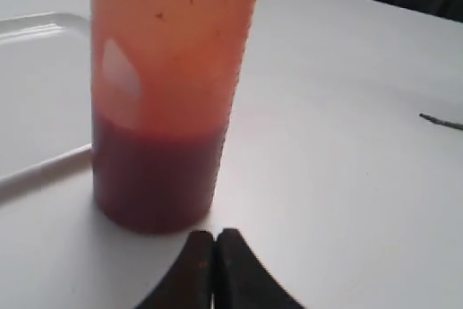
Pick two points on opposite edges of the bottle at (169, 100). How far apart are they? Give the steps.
Real size ≈ 6.3 cm
Endpoints: (92, 100), (232, 100)
Apparent size = 232 - 92 = 140 px
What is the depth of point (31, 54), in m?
0.361
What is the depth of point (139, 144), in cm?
19.5
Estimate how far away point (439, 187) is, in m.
0.313
